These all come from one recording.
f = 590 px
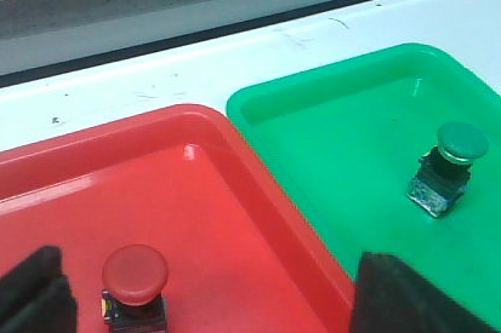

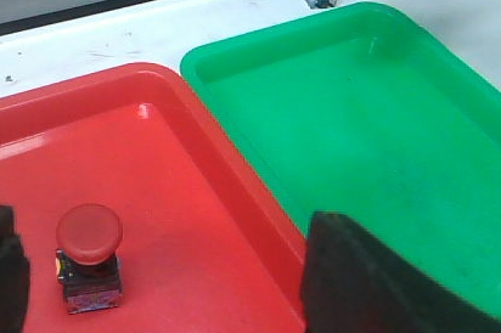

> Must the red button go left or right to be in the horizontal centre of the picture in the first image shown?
right
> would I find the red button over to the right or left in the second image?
left
